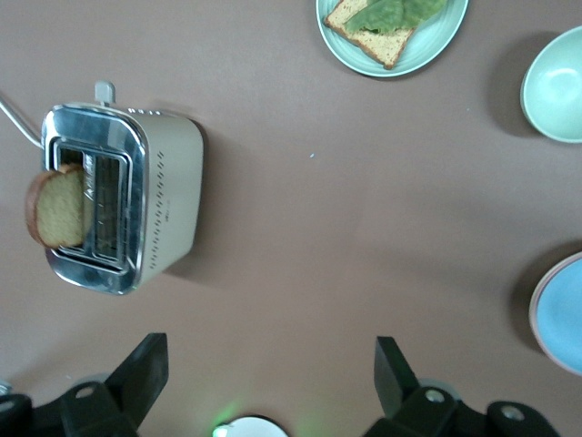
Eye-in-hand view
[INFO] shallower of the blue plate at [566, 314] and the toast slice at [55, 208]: toast slice
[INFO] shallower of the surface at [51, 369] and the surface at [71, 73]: surface at [71, 73]
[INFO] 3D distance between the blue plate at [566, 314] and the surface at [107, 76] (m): 0.827
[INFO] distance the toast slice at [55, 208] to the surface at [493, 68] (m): 0.607
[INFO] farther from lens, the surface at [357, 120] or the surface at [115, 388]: surface at [357, 120]
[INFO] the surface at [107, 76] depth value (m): 0.595
